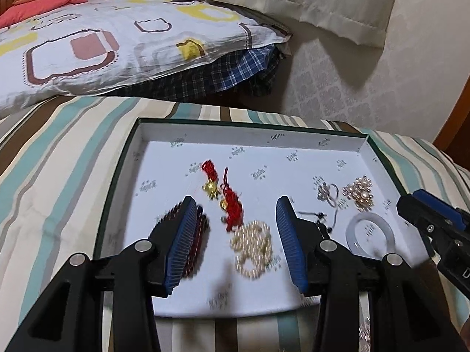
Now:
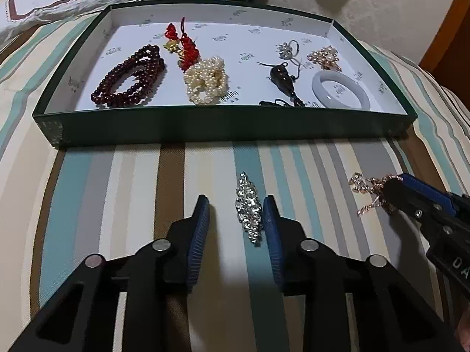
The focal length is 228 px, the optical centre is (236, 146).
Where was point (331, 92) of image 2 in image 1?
[362, 239]
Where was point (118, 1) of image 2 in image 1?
[141, 77]
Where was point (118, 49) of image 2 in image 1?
[153, 184]
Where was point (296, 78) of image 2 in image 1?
[332, 228]
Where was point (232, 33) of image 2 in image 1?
[271, 163]
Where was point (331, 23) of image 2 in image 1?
[365, 138]
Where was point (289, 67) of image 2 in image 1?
[326, 213]
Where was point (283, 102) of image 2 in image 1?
hidden
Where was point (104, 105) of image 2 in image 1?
hidden
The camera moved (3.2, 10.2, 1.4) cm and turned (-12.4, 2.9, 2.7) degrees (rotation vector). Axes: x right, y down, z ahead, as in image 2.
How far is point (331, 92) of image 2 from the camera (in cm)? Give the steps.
Match in image 1: (362, 239)
Lens distortion: too large to triangulate
Depth by eye ≈ 21.8 cm
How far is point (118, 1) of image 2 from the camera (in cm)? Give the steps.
Match in image 1: (141, 77)
Lens distortion: too large to triangulate
Depth by eye ≈ 42.8 cm
